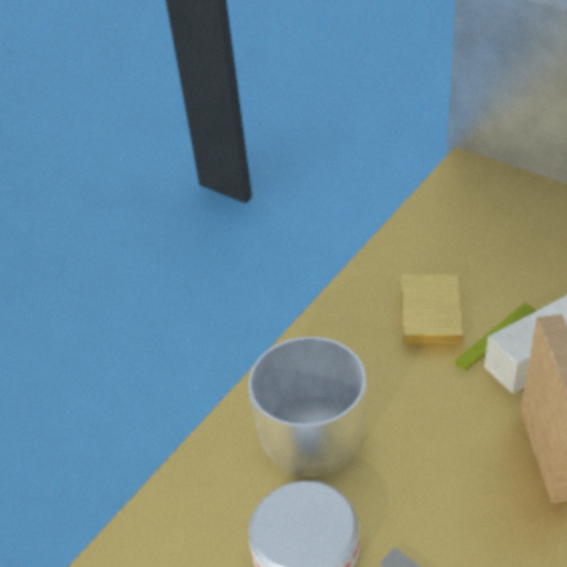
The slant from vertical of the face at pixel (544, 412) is 0 deg.
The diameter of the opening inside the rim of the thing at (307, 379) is 9.1 cm.
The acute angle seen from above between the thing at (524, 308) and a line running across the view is 42 deg.
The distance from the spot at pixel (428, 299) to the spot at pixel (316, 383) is 15.2 cm.
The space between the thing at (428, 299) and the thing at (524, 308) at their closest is 1.0 cm.
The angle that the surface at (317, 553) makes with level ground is 0 deg.
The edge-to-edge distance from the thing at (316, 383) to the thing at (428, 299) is 8.9 cm.
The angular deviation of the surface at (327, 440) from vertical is 1 deg.
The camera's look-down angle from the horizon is 43 deg.
